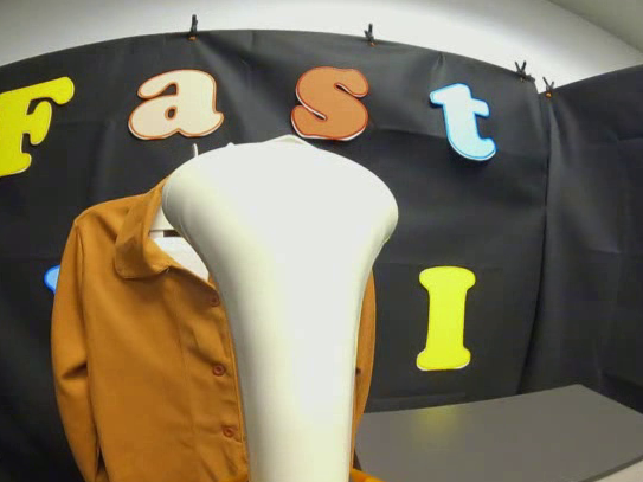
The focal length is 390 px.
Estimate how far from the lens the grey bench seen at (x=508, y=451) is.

Estimated at 415 mm.

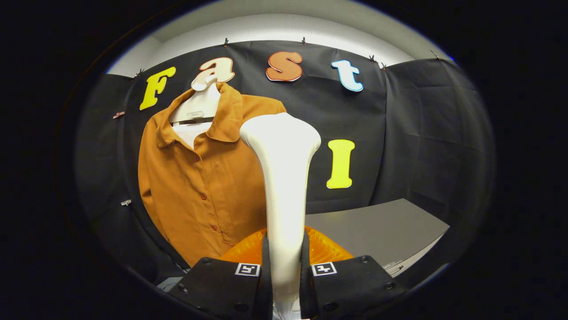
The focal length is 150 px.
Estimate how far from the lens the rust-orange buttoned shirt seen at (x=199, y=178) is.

Estimated at 273 mm.

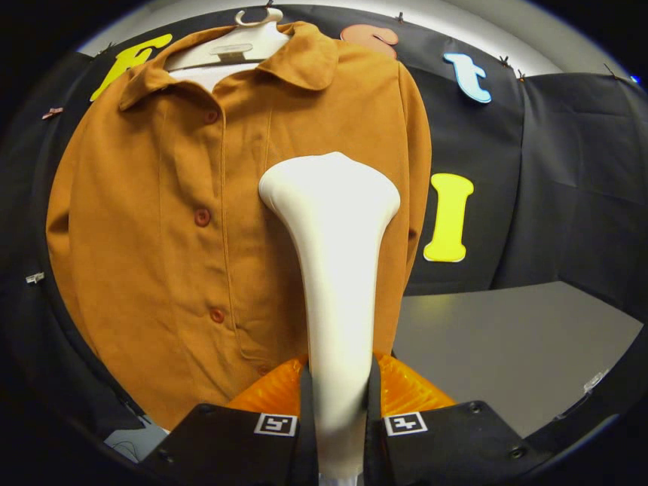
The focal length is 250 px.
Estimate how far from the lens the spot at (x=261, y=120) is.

Estimated at 181 mm.

